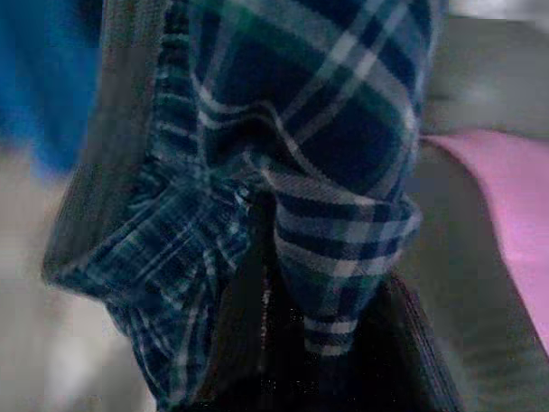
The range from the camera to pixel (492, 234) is 544 mm.
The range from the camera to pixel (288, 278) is 62 mm.
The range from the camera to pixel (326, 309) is 60 mm.
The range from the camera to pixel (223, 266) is 107 mm.
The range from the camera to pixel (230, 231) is 108 mm.
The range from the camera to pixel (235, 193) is 106 mm.
